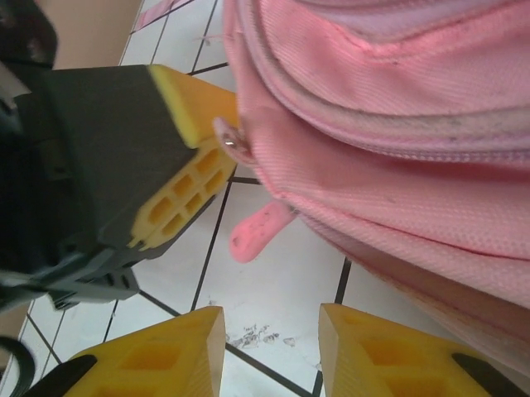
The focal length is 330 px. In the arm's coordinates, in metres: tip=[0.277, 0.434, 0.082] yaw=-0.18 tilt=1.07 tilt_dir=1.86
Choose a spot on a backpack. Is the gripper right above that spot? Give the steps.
Backpack: pixel (397, 124)
Going straight down, the gripper lands at: (371, 331)
Offset right in the picture ≈ 0.048 m
Offset up in the picture ≈ 0.036 m
Picture right, in the arm's axes = (cos(yaw), sin(yaw)) = (cos(-0.18), sin(-0.18)) = (0.984, -0.179)
Picture up, in the arm's axes = (-sin(yaw), cos(yaw)) = (0.179, 0.984)
Move = offset right × picture right + offset up × picture up = 0.048 × (0.984, -0.179) + 0.036 × (0.179, 0.984) = (0.054, 0.027) m
Target = tip + move = (0.277, 0.434) + (0.054, 0.027) = (0.331, 0.461) m
Length of the move = √(0.054² + 0.027²) = 0.060 m
Lined up (within 0.02 m)? 0.060 ≥ 0.02, so no
